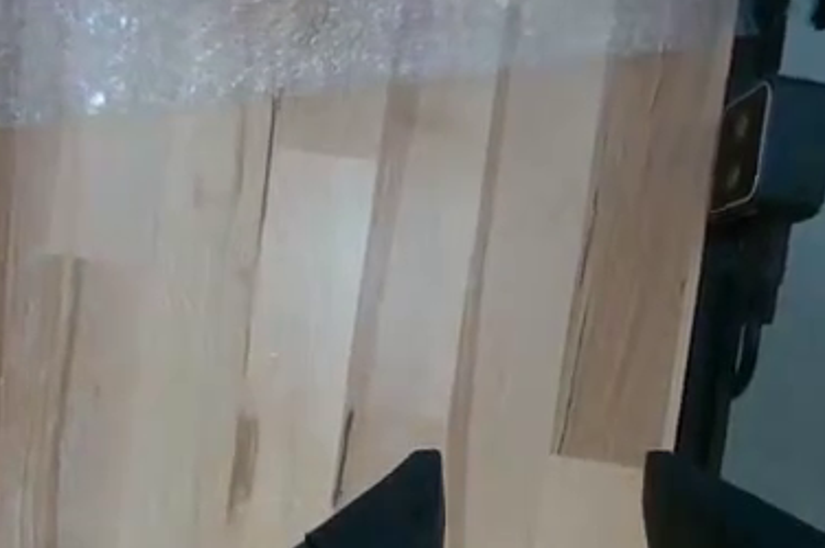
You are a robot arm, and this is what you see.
Prompt: What lateral correction lines the TCP up with the bubble wrap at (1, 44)?
Response: 21.4 cm left

Prompt: Which direction, up or down in its own view, must the hand go to point right at the bubble wrap?
Response: Up

